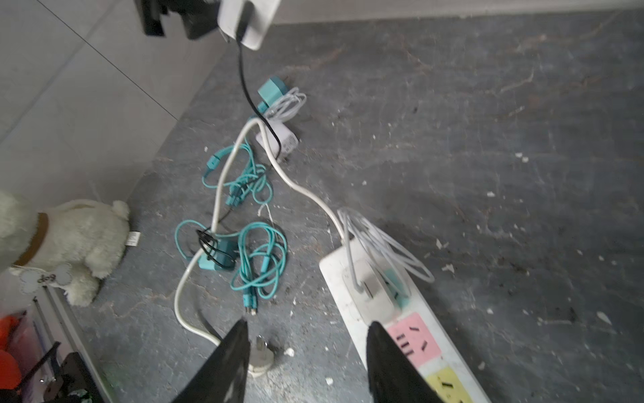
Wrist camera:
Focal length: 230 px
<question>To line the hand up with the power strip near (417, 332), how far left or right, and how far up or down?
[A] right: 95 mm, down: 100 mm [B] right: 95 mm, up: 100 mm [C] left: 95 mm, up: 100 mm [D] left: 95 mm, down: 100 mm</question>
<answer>A</answer>
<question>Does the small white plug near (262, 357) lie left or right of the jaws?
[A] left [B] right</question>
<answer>A</answer>
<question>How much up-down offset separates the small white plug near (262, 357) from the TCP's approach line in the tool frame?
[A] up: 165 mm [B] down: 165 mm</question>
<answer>B</answer>
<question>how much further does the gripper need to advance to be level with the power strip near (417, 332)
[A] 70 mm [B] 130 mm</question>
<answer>A</answer>
